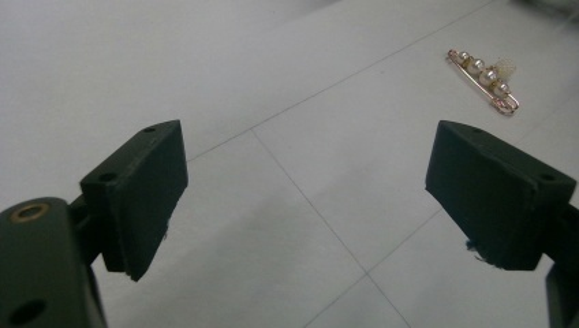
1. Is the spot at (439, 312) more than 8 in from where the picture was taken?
no
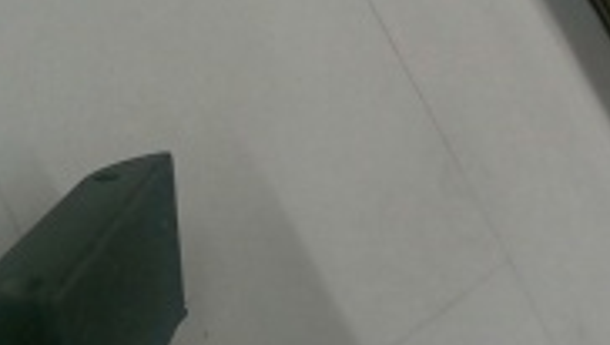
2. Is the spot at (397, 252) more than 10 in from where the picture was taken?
no
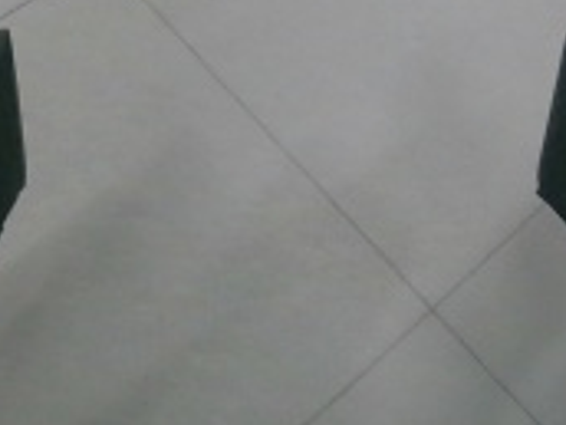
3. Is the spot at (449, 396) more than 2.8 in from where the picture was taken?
yes
